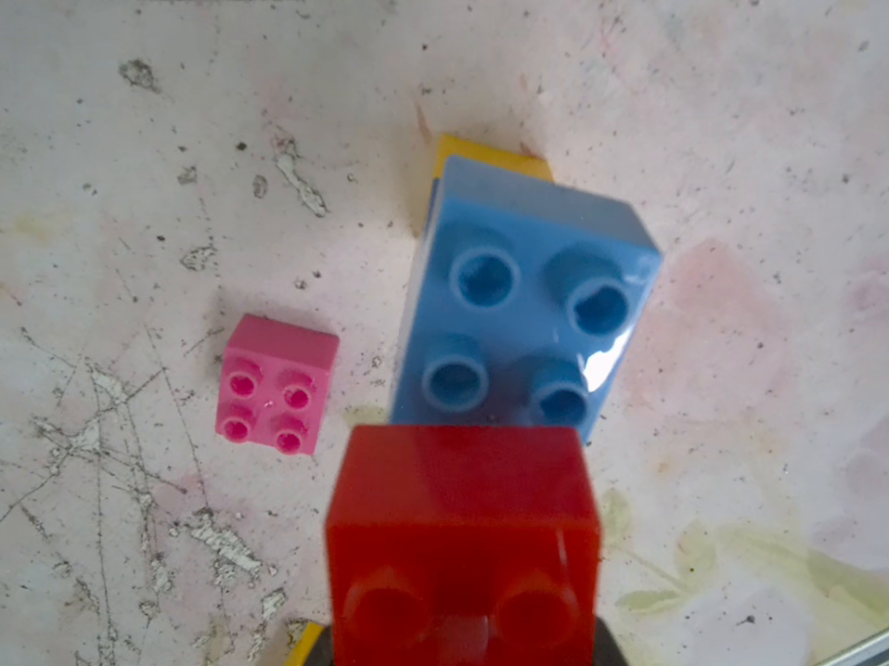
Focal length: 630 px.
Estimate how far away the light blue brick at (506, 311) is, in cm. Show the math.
Physical span ~ 3.1 cm
Endpoints: (411, 286), (625, 344)
Apparent span = sqrt((625 - 411)**2 + (344 - 286)**2) = 222 px
Depth = focal length * physical span / apparent span = 630 * 3.1 / 222 = 8.8 cm
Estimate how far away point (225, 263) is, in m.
0.192
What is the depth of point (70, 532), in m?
0.243
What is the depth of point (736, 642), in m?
0.269
